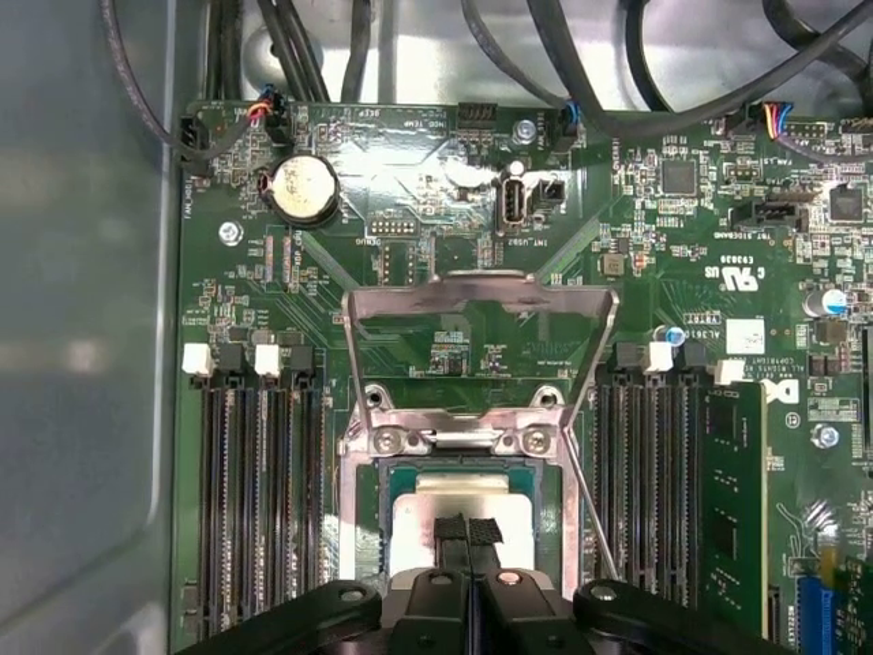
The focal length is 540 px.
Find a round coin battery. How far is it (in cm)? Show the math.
Pixel: (303, 186)
Endpoints: (267, 205), (336, 177)
Size in pixels = sqrt((336 - 267)**2 + (205 - 177)**2) = 74 px
Real size ~ 2.3 cm
Depth = focal length * real size / size in pixels = 540 * 2.3 / 74 = 16.8 cm
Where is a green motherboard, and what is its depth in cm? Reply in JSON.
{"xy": [450, 232], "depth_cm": 17.6}
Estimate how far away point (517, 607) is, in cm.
10.0
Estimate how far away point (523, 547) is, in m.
0.163
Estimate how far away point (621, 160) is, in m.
0.180
